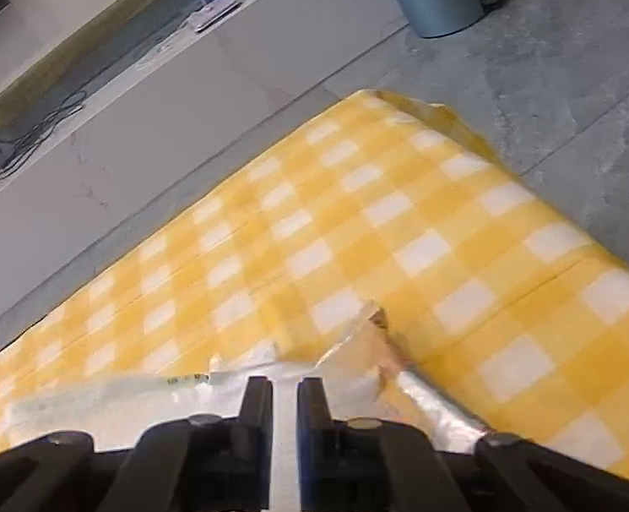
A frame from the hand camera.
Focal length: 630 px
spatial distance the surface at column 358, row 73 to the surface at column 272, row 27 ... 0.25 m
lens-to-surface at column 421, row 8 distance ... 1.46 m
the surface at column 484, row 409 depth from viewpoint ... 0.27 m
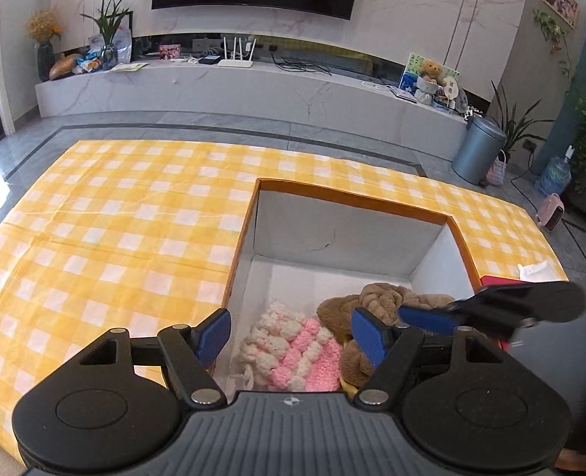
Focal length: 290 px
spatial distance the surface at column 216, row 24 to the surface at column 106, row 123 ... 0.89 m
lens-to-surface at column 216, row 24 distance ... 1.33 m
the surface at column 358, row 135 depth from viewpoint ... 1.59 m
